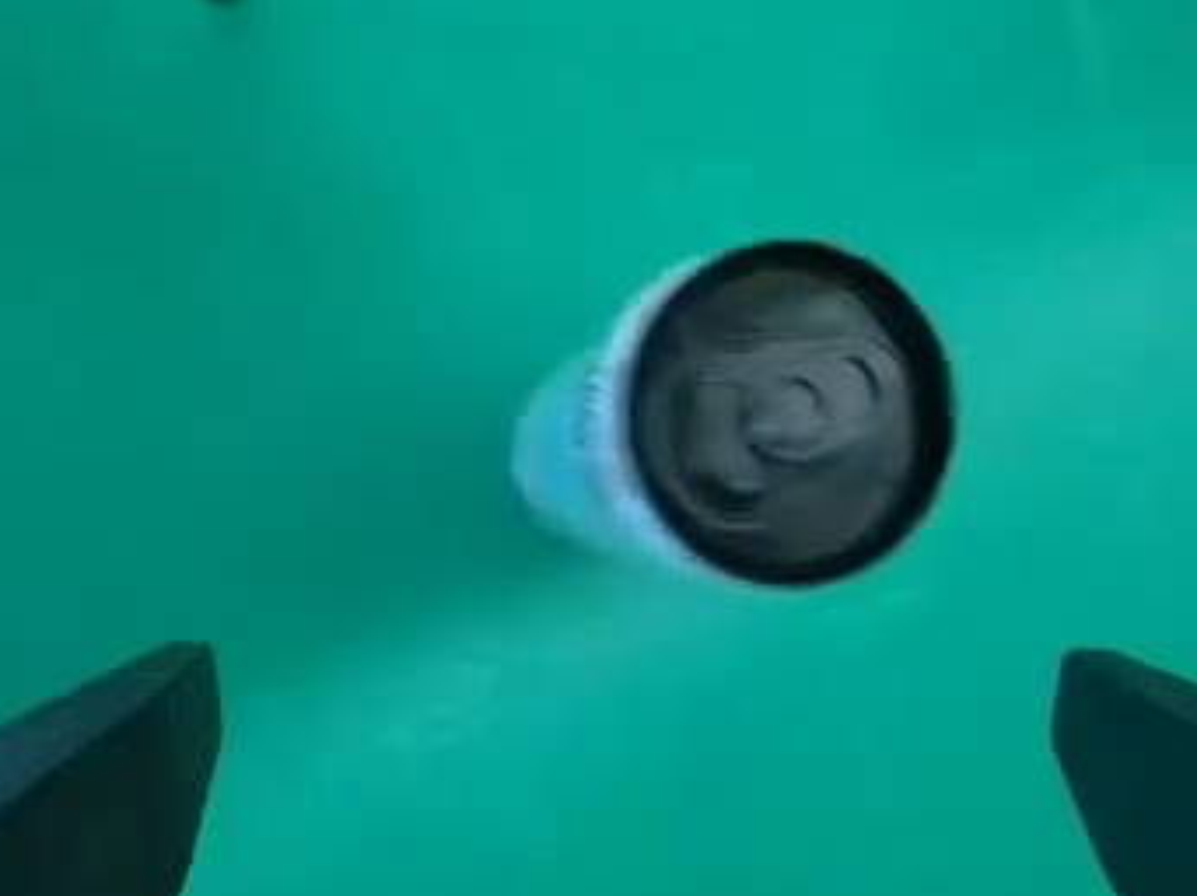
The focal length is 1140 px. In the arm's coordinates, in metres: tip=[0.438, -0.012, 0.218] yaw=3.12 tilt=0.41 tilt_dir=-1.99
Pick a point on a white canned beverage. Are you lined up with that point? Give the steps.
White canned beverage: at (733, 446)
Spot straight below the gripper: (452, 585)
Error right in the image ≈ 0.032 m
Error up in the image ≈ 0.030 m
Image right, in the arm's axes = (cos(yaw), sin(yaw)) = (cos(3.12), sin(3.12)) = (-1.000, 0.022)
Image up, in the arm's axes = (-sin(yaw), cos(yaw)) = (-0.022, -1.000)
Move = error right · image right + error up · image up = 0.032 · (-1.000, 0.022) + 0.030 · (-0.022, -1.000) = (-0.033, -0.029) m
New position = tip + move = (0.438, -0.012) + (-0.033, -0.029) = (0.405, -0.041) m
Distance to move = √((-0.033)² + (-0.029)²) = 0.044 m
Lined up (within 0.02 m)? 0.044 ≥ 0.02, so no
